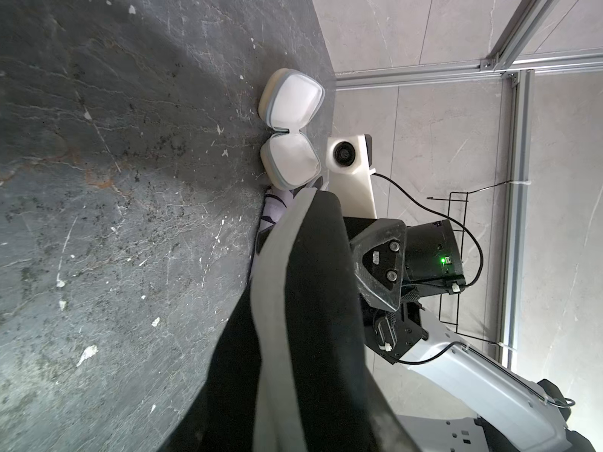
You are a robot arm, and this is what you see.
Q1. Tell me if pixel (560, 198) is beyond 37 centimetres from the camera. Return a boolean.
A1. true

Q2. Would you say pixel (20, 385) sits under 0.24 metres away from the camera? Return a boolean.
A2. true

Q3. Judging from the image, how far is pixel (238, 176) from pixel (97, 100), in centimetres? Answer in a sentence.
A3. Taking depth into account, pixel (238, 176) and pixel (97, 100) are 16.6 centimetres apart.

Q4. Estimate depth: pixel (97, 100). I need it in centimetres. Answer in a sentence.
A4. From the lens, pixel (97, 100) is about 14.8 centimetres away.

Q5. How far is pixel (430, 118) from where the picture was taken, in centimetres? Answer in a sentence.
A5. Measured from the camera, pixel (430, 118) is 72.8 centimetres away.

